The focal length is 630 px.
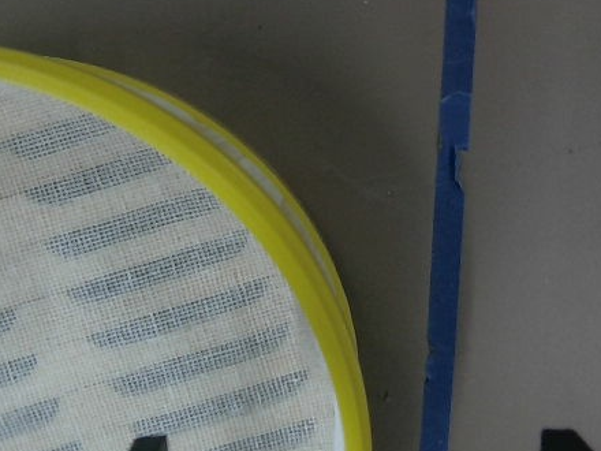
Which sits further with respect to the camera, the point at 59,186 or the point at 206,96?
the point at 206,96

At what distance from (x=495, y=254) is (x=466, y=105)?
50 mm

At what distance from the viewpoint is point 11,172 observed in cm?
18.2

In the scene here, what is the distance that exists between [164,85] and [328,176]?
60mm

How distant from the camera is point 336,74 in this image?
20.1 cm

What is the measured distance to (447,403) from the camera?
0.221 metres

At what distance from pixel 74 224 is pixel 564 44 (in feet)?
0.525

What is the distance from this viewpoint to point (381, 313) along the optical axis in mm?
215

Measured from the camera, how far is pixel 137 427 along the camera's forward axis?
0.643 feet

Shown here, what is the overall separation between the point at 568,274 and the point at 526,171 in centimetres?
3.8

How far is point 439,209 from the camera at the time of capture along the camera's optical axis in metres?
0.209

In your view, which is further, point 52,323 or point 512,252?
point 512,252

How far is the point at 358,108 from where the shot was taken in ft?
0.665

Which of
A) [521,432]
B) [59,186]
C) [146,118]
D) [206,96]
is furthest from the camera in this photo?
[521,432]

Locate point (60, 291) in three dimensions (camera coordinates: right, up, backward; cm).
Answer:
(-7.1, -2.0, -18.9)

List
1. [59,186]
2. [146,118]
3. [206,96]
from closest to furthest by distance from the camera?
1. [146,118]
2. [59,186]
3. [206,96]

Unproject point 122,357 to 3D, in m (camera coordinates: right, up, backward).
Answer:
(-0.054, -0.040, -0.192)

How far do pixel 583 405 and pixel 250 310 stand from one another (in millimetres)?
124

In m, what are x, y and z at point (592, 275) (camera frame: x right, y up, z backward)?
(0.098, -0.017, -0.212)

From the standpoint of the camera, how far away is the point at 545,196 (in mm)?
208

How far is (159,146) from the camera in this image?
5.94 inches

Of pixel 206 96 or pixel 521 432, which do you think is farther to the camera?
pixel 521 432
